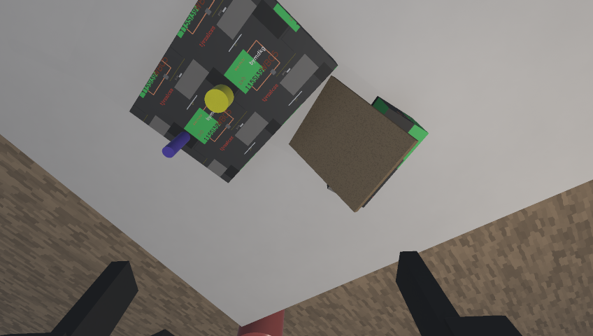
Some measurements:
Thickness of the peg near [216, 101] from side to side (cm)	2.3 centimetres
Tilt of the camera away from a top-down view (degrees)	28 deg
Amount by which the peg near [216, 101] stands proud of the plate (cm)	2.2 centimetres
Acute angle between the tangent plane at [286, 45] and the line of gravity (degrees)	90 deg
